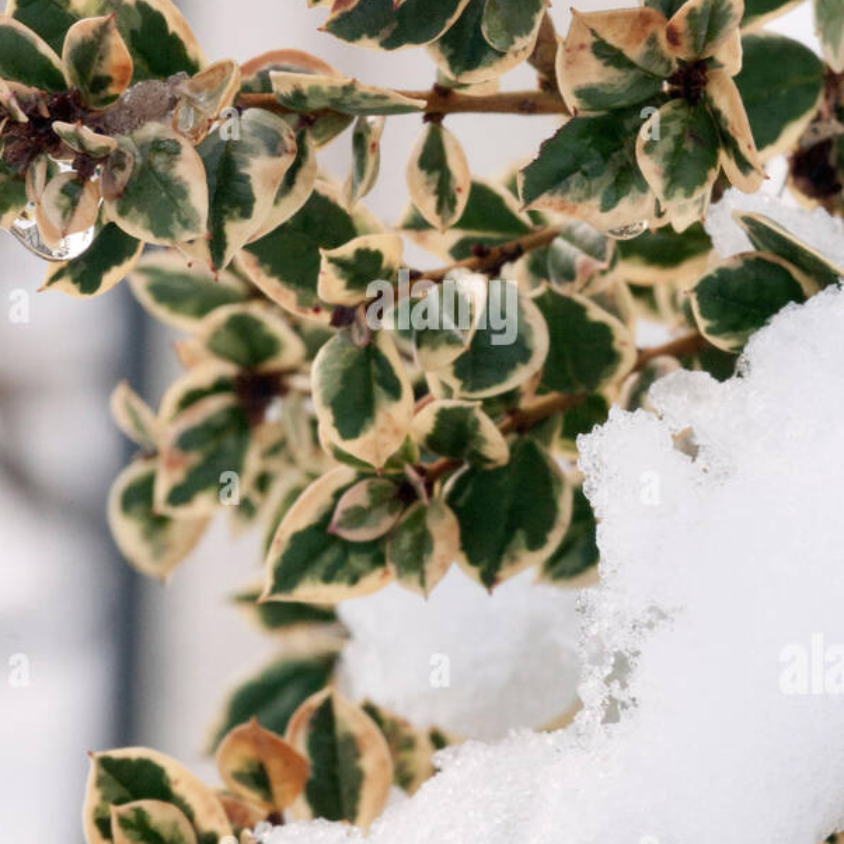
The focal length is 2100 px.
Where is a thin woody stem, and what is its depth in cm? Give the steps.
Pixel: (428, 101)
Endpoints: (229, 104), (564, 101)
Span in pixels = sqrt((564 - 229)**2 + (104 - 101)**2) = 335 px
Actual span ~ 4.7 cm
Depth = focal length * actual span / span in pixels = 2100 * 4.7 / 335 = 29.5 cm
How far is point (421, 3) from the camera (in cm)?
27.8
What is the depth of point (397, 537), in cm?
31.6
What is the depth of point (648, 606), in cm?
28.0
